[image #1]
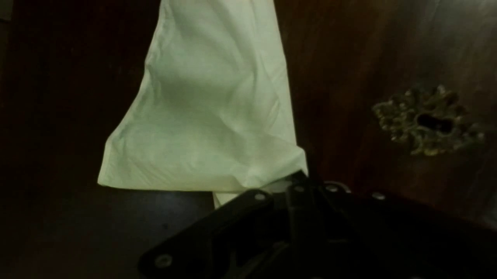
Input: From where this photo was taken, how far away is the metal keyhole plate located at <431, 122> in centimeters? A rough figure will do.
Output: 16 cm
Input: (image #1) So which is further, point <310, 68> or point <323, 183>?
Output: Point <310, 68>
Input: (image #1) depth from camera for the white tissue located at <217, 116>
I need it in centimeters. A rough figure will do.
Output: 17 cm
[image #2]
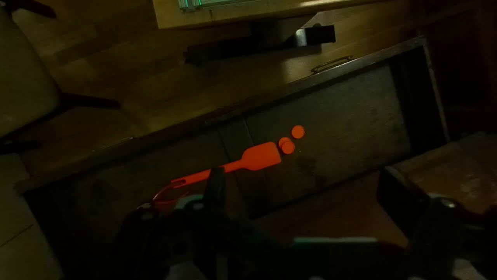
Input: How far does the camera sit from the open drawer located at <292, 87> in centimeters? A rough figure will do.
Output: 61 cm
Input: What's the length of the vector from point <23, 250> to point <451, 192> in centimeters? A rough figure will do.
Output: 146 cm
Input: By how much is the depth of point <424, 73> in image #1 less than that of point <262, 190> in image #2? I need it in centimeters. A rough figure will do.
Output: 54 cm
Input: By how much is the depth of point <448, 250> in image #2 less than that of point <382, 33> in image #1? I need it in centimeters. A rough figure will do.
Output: 7 cm
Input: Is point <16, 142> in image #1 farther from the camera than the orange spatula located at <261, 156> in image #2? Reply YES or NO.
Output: NO
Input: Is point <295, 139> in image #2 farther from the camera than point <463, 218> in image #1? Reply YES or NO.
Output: YES
